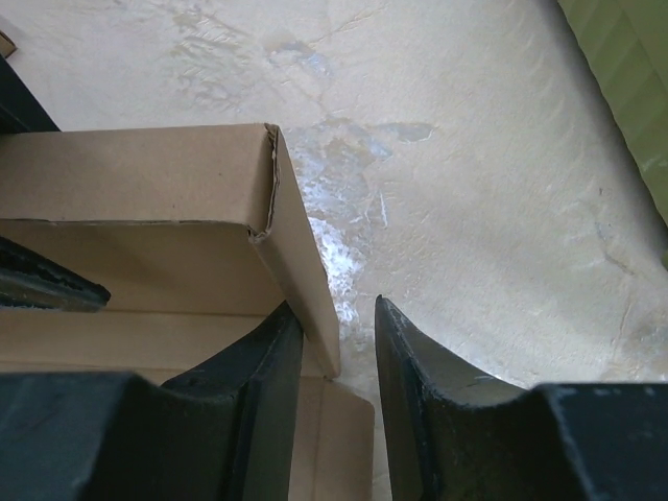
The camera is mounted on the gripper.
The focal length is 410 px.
Question: Can you tell how far the surface at [62, 179] is from the camera?
Answer: I'd estimate 9.3 centimetres.

Question: Can you tell how far the surface at [334, 217] is from the camera?
Answer: I'd estimate 22.9 centimetres.

Question: Can you tell how far the surface at [591, 380] is from the camera?
Answer: I'd estimate 19.1 centimetres.

Question: Can you tell how far the surface at [70, 47] is from the camera?
Answer: I'd estimate 28.6 centimetres.

Question: Can you tell how far the surface at [351, 267] is from the camera?
Answer: I'd estimate 21.9 centimetres.

Question: Can you tell how far the surface at [501, 231] is from the camera?
Answer: I'd estimate 21.8 centimetres.

Question: Estimate how far the surface at [70, 47] lies from the surface at [585, 52] in the physical scene.
Answer: It comes to 33.2 centimetres.

Question: What's the camera's distance to the surface at [585, 52]?
Answer: Somewhere near 21.9 centimetres.

